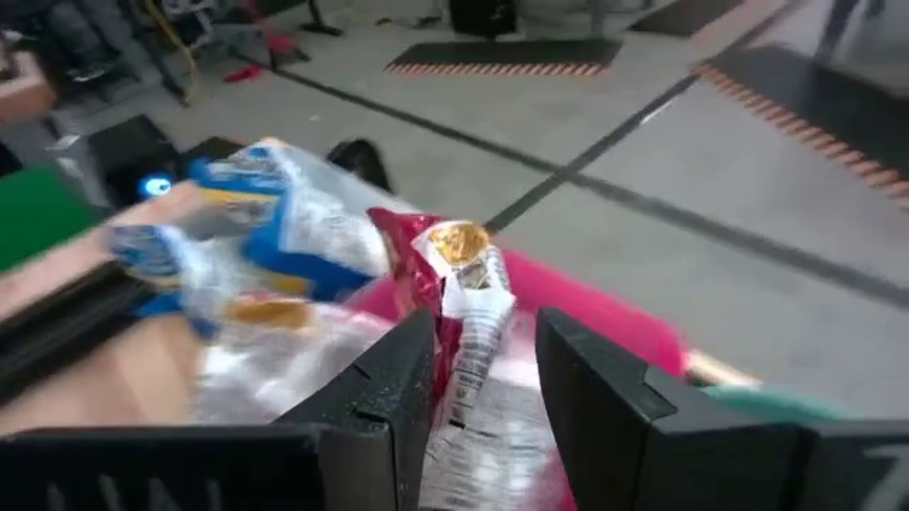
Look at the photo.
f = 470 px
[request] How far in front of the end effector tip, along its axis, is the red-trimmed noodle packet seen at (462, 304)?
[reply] 1.2 cm
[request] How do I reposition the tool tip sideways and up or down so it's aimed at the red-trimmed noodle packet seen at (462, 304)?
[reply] left 0.8 cm / up 0.2 cm
